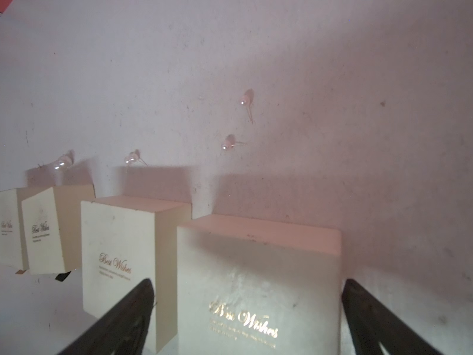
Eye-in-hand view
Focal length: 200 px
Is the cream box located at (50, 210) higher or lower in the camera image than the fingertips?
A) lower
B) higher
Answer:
B
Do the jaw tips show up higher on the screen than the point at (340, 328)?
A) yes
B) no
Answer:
A
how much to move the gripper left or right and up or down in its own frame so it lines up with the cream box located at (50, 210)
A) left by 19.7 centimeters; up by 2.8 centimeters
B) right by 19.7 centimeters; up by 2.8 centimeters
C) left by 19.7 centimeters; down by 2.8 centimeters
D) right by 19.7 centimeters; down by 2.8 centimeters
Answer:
C
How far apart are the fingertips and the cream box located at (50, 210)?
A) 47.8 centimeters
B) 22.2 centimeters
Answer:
B
